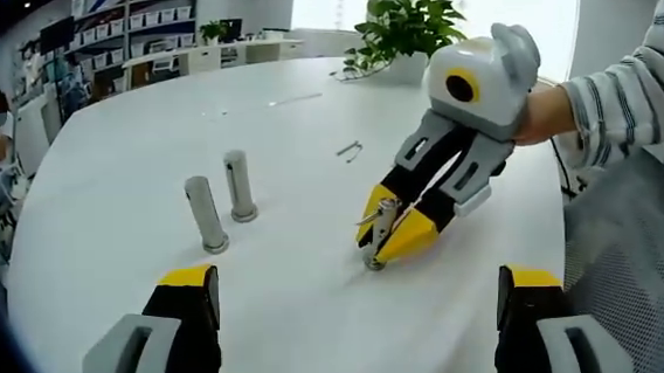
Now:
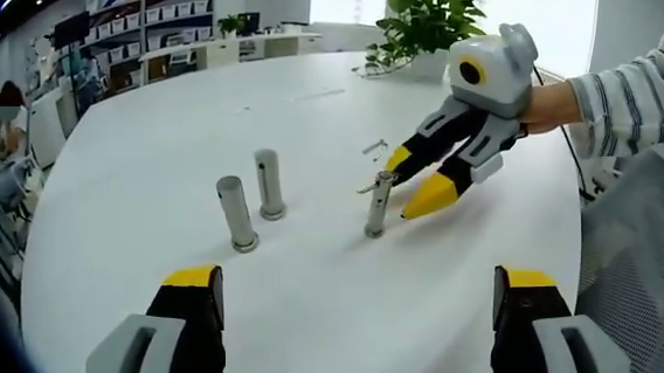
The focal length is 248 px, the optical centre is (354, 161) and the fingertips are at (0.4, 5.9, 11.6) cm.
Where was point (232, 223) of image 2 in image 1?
[202, 225]
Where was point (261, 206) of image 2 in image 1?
[232, 208]
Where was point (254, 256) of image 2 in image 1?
[226, 257]
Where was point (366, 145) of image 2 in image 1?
[340, 147]
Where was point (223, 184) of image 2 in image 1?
[191, 185]
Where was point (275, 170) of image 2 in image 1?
[244, 171]
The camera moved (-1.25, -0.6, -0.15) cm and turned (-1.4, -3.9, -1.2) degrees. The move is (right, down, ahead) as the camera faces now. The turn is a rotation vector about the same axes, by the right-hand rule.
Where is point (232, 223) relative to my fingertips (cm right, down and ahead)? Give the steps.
Match in image 1: (202, 225)
Lens distortion: too large to triangulate
Estimated depth ~ 17.1 cm
Right of the camera ~ -9.4 cm
Down from the camera ~ 4.8 cm
Offset = (right, down, depth) - fingertips = (-9.4, 4.8, 17.1) - (0.4, 5.9, 11.6) = (-9.8, -1.1, 5.5) cm
Between the fingers? no
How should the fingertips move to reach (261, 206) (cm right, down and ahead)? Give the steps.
Match in image 1: (232, 208)
Lens distortion: too large to triangulate
Estimated depth ~ 22.2 cm
Right of the camera ~ -8.9 cm
Down from the camera ~ 4.2 cm
Offset = (right, down, depth) - fingertips = (-8.9, 4.2, 22.2) - (0.4, 5.9, 11.6) = (-9.3, -1.7, 10.6) cm
Between the fingers? no
